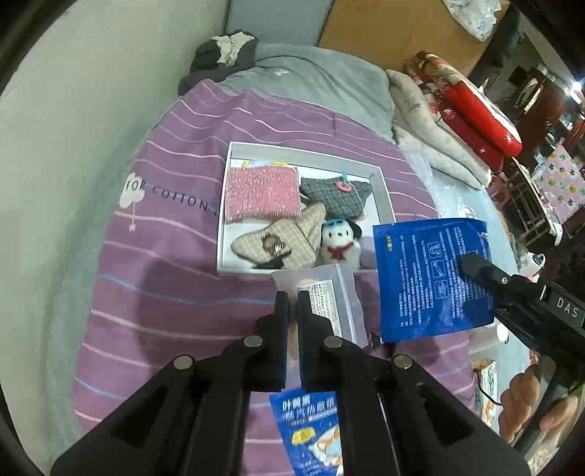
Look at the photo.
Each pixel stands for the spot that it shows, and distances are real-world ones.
Going straight from the spot at pixel column 117, row 177 to the spot at pixel column 222, row 177 covers 11.4 inches.
Going straight from the spot at pixel column 320, row 416 to the spot at pixel column 427, row 170 covers 23.2 inches.
Going straight from the spot at pixel column 250, row 361 to the spot at pixel column 297, row 309 covers 1.7 inches.
The distance from the camera to the spot at pixel column 117, row 177 is 14.5 inches.
The distance from the camera to the spot at pixel column 297, row 309 is 4.4 inches.
From the look of it, the spot at pixel column 427, row 170 is 19.5 inches from the camera.
From where the picture was taken, the spot at pixel column 207, row 300 is about 9.1 inches away.
The spot at pixel column 222, row 177 has a depth from the camera of 11.7 inches.
